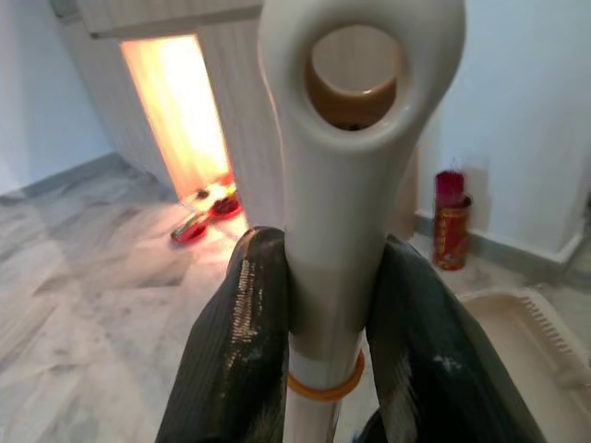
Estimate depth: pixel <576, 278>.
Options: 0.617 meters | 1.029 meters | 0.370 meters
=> 1.029 meters
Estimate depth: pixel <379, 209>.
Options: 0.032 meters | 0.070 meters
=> 0.070 meters
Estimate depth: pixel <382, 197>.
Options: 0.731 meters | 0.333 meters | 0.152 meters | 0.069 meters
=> 0.069 meters
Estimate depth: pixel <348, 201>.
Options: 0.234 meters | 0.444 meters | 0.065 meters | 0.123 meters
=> 0.065 meters
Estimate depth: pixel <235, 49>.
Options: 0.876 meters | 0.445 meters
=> 0.876 meters
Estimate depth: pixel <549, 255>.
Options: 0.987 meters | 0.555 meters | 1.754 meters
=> 0.987 meters
